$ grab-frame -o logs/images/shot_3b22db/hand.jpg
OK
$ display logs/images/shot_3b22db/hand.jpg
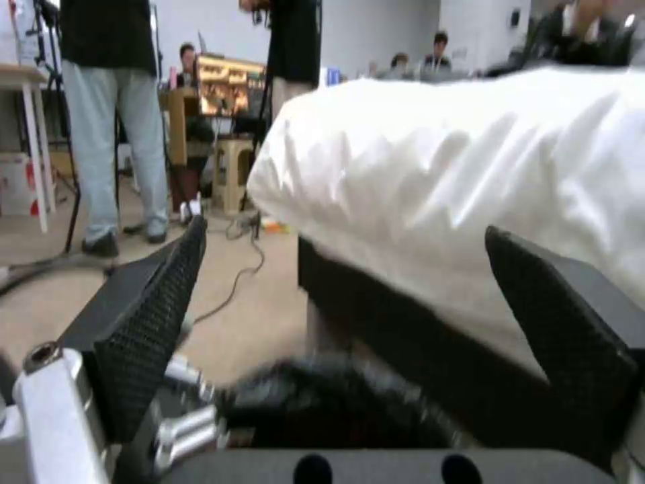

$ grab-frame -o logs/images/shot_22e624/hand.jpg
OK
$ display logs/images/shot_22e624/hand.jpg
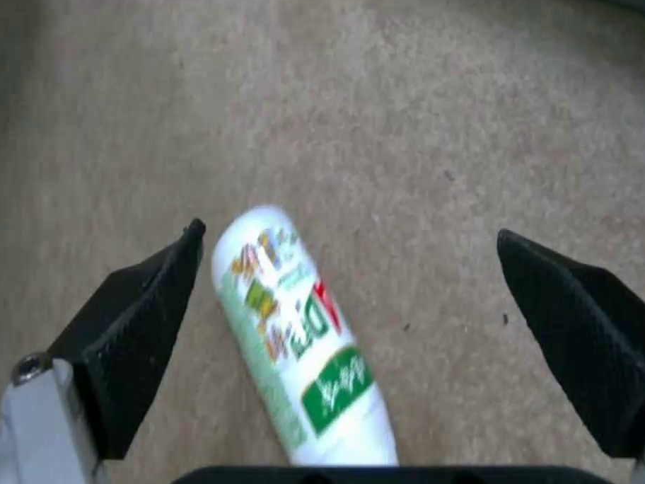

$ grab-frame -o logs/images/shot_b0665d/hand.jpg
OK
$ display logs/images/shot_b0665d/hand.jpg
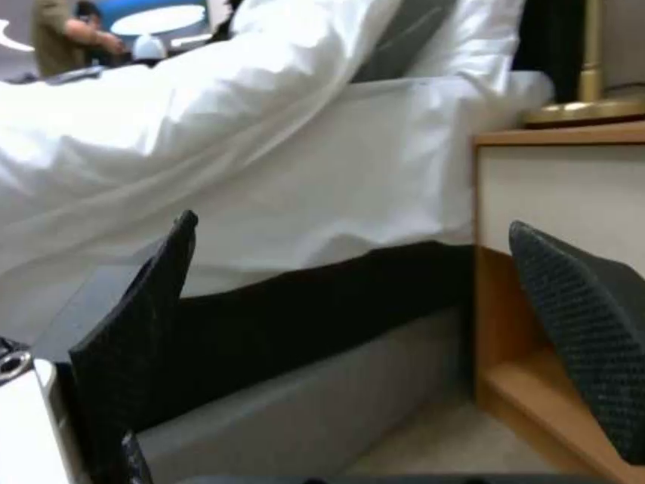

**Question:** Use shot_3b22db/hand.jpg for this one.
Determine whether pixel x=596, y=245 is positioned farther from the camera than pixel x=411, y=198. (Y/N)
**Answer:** N

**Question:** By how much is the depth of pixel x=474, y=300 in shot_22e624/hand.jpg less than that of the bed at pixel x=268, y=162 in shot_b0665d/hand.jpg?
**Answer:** 23.9 centimeters

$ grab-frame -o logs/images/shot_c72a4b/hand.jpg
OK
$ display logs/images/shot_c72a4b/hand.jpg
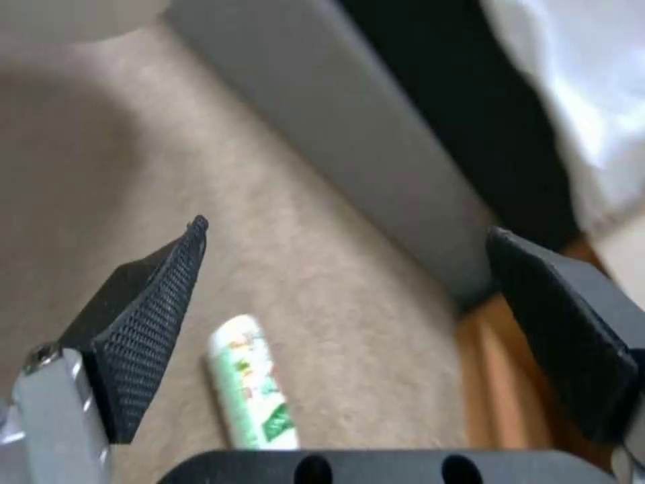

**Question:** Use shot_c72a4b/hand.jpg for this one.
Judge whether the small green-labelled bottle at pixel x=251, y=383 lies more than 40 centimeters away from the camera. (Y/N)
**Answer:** N

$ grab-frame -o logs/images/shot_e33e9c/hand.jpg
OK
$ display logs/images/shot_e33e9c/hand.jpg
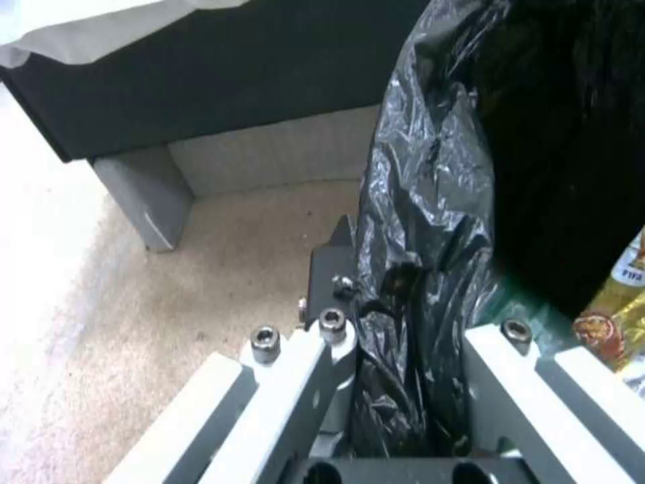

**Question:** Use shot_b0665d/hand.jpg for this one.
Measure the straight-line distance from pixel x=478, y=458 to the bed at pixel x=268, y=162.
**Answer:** 48.7 centimeters

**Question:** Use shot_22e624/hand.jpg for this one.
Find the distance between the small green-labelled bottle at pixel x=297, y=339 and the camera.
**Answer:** 15.5 centimeters

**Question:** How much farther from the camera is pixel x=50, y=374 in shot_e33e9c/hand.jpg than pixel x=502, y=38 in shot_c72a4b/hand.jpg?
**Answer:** 11.3 centimeters

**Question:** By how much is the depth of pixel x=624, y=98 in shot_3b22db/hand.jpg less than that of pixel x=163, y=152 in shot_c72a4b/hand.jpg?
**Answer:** 14.4 centimeters

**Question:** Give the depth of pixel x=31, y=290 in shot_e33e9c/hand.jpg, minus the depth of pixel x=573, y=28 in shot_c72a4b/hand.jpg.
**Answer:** 26.9 centimeters

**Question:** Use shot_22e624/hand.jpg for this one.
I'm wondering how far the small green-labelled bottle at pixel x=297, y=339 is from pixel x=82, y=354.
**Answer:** 9.2 centimeters

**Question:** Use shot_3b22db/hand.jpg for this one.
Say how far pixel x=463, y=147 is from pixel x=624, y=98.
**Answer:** 12.4 centimeters

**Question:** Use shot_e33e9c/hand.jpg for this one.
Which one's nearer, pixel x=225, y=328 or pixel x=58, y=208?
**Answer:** pixel x=225, y=328

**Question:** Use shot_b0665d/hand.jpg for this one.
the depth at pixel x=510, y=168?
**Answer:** 55.5 centimeters

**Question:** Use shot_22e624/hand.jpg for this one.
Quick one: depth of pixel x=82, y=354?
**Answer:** 7.4 centimeters

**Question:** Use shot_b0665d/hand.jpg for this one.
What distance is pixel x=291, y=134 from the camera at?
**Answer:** 47.5 centimeters

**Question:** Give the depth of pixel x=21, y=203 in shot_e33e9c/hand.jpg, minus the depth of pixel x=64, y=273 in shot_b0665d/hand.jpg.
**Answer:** 39.7 centimeters

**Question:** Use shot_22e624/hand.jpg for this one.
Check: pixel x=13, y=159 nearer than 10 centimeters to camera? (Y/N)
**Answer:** N

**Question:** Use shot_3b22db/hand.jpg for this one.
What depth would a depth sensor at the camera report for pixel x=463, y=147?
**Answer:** 33.4 centimeters

